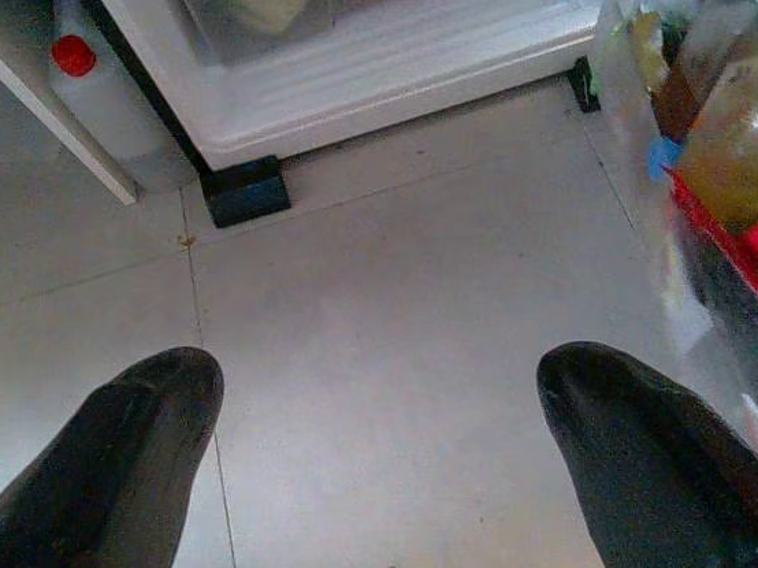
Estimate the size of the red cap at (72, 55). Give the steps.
Real size ~ 4.0 cm
Endpoints: (60, 68), (86, 42)
Apparent size = sqrt((86 - 60)**2 + (68 - 42)**2) = 37 px
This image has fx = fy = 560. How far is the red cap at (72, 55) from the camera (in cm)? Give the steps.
Distance = focal length * real size / apparent size = 560 * 4.0 / 37 = 60.5 cm
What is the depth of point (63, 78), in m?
0.622
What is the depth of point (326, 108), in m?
0.716
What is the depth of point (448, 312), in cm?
68.5
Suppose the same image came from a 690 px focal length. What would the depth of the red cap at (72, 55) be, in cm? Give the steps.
Distance = focal length * real size / apparent size = 690 * 4.0 / 37 = 74.6 cm
